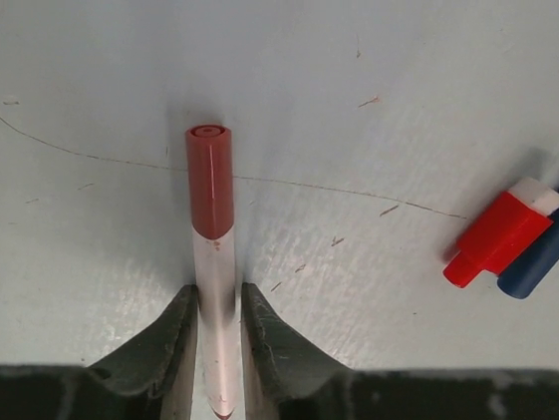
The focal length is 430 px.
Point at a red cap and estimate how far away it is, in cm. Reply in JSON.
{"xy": [208, 137], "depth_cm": 11.1}
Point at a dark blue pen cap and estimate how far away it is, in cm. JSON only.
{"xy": [525, 271], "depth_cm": 14.7}
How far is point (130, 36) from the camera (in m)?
0.10
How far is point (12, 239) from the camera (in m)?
0.13
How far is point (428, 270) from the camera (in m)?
0.15
